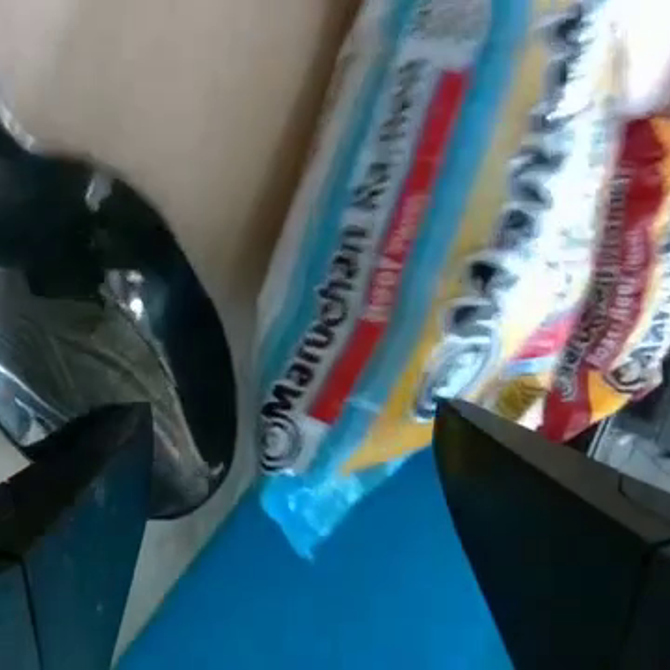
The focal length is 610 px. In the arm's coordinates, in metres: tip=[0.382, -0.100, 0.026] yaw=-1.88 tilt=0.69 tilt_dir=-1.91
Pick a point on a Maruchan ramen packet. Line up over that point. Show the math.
Maruchan ramen packet: pixel (404, 319)
Going straight down, the gripper lands at: (246, 401)
Error right in the image ≈ 0.021 m
Error up in the image ≈ 0.018 m
Image right, in the arm's axes = (cos(yaw), sin(yaw)) = (cos(-1.88), sin(-1.88)) = (-0.304, -0.953)
Image up, in the arm's axes = (-sin(yaw), cos(yaw)) = (0.953, -0.304)
Move = error right × image right + error up × image up = 0.021 × (-0.304, -0.953) + 0.018 × (0.953, -0.304) = (0.011, -0.025) m
New position = tip + move = (0.382, -0.100) + (0.011, -0.025) = (0.393, -0.125) m
Length of the move = √(0.011² + (-0.025)²) = 0.027 m
Lined up already (within 0.02 m)? 0.027 ≥ 0.02, so no
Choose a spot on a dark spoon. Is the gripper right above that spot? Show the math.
Dark spoon: pixel (86, 354)
Going straight down, the gripper lands at: (246, 401)
Error right in the image ≈ -0.028 m
Error up in the image ≈ 0.015 m
Image right, in the arm's axes = (cos(yaw), sin(yaw)) = (cos(-1.88), sin(-1.88)) = (-0.304, -0.953)
Image up, in the arm's axes = (-sin(yaw), cos(yaw)) = (0.953, -0.304)
Move = error right × image right + error up × image up = -0.028 × (-0.304, -0.953) + 0.015 × (0.953, -0.304) = (0.023, 0.022) m
New position = tip + move = (0.382, -0.100) + (0.023, 0.022) = (0.405, -0.078) m
Length of the move = √(0.023² + 0.022²) = 0.032 m
Lined up (within 0.02 m)? 0.032 ≥ 0.02, so no
